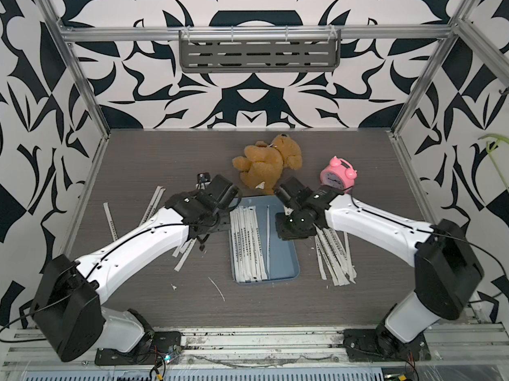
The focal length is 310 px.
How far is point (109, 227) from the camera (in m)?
0.957
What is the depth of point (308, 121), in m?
1.254
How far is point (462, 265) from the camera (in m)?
0.485
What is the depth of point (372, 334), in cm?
77.0
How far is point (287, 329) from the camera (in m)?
0.790
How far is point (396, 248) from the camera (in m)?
0.506
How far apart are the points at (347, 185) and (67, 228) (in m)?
0.925
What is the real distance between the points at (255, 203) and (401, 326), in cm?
51.4
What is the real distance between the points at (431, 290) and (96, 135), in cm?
120.6
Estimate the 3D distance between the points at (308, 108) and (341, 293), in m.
0.673
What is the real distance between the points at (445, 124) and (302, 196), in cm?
65.0
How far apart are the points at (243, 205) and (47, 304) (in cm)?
63.9
